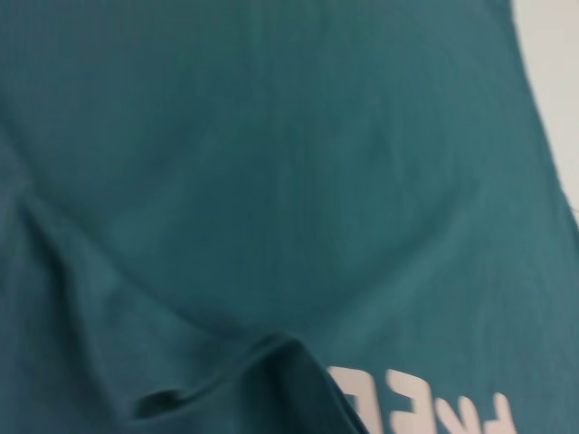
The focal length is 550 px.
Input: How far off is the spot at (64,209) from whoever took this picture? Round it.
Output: The z-distance from the camera to the spot at (64,209) is 21cm.
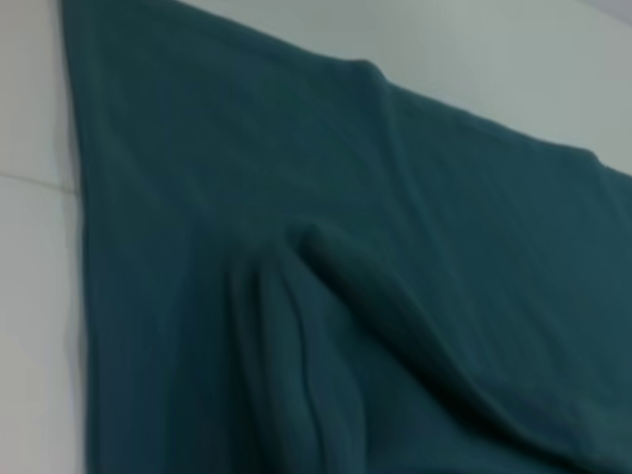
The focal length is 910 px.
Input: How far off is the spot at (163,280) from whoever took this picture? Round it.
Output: The z-distance from the camera to the spot at (163,280) is 32cm.
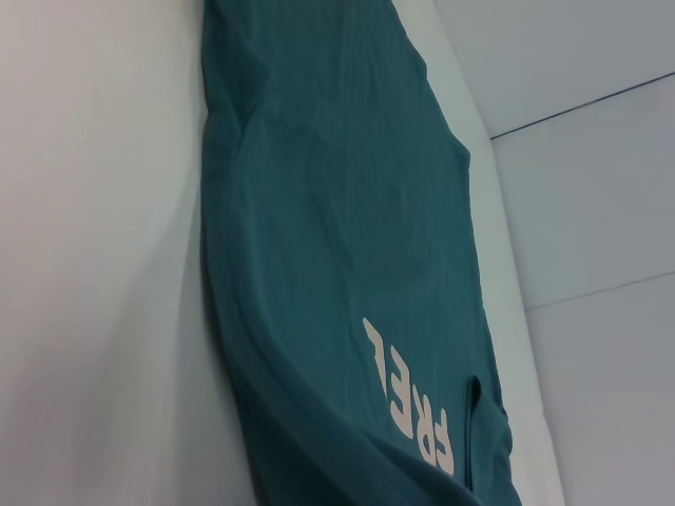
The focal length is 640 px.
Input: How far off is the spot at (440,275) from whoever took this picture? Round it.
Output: The z-distance from the camera to the spot at (440,275) is 59cm.
